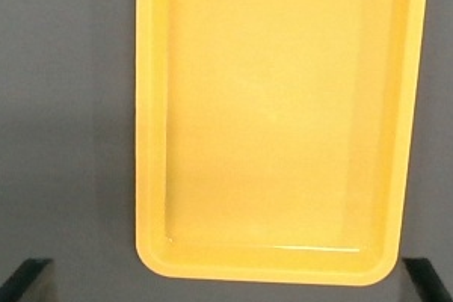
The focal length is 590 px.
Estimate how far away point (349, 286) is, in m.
0.625
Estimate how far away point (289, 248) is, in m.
0.615
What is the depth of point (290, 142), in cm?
59.0
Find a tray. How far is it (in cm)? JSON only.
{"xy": [278, 55], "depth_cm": 57.2}
